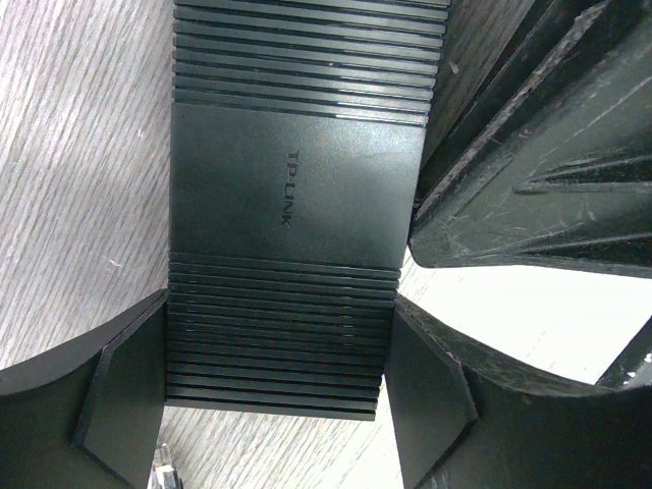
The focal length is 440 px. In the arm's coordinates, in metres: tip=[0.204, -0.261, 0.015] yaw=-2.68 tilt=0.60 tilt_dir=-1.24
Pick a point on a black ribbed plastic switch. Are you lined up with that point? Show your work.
Black ribbed plastic switch: at (306, 73)
Where the gripper would land, going straight down: (273, 299)
Offset right in the picture ≈ 0.006 m
Offset up in the picture ≈ 0.070 m
Picture right, in the arm's axes = (cos(yaw), sin(yaw)) = (cos(-2.68), sin(-2.68)) = (-0.895, -0.445)
Picture up, in the arm's axes = (-sin(yaw), cos(yaw)) = (0.445, -0.895)
Move = offset right * picture right + offset up * picture up = 0.006 * (-0.895, -0.445) + 0.070 * (0.445, -0.895) = (0.026, -0.065) m
Goal = tip + move = (0.204, -0.261) + (0.026, -0.065) = (0.230, -0.326) m
Distance to move = sqrt(0.026^2 + (-0.065)^2) = 0.070 m
Lined up (within 0.02 m)? 0.070 >= 0.02, so no
